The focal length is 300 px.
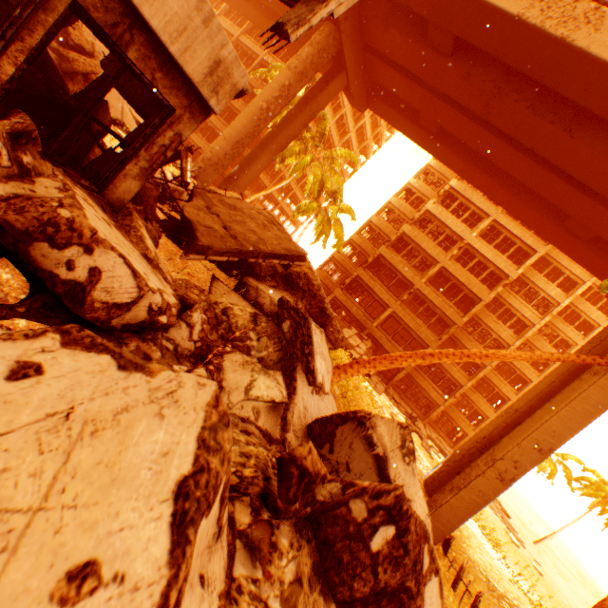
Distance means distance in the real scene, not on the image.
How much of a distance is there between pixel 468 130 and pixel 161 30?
21202 mm

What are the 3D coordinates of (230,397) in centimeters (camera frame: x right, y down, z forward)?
(-88, 112, 364)

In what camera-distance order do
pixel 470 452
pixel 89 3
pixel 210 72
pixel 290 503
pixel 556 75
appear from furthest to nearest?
pixel 470 452
pixel 556 75
pixel 210 72
pixel 89 3
pixel 290 503

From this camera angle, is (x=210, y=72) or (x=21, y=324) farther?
(x=210, y=72)

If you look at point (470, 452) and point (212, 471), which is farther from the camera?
point (470, 452)

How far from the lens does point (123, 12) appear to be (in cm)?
305

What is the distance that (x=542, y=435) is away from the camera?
1288cm

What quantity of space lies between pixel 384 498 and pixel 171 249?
19.5ft

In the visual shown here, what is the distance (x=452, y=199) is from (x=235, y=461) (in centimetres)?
3452

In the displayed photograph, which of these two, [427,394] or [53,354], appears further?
[427,394]

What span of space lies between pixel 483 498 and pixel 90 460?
16655mm

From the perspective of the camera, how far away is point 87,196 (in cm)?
367

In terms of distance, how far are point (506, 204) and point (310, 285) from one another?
1951 cm

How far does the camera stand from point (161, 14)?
316 cm

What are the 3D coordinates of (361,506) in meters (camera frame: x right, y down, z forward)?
(0.39, 1.37, 2.05)

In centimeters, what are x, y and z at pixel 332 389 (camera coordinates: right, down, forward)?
(91, 270, 956)

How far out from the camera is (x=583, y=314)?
3269 cm

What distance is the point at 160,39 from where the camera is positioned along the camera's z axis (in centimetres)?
330

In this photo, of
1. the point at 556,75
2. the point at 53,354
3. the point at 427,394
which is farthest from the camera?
the point at 427,394

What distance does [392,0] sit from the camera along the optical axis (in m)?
16.3

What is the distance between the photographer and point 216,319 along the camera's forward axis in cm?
473

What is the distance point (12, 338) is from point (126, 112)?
1844cm

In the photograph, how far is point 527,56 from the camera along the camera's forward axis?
13.1m
